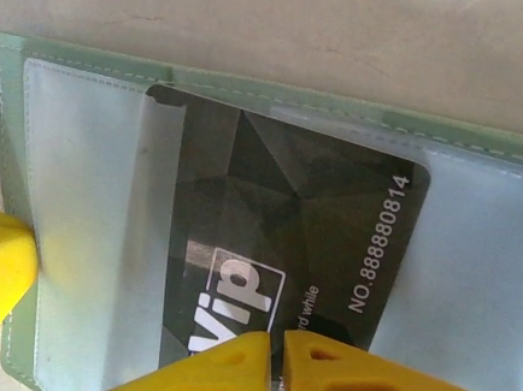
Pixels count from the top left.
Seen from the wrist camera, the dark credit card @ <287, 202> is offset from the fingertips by 0.2 cm to the right.
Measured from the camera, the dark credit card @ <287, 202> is 8.9 cm away.
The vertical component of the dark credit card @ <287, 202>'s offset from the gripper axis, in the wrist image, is 2.9 cm up.
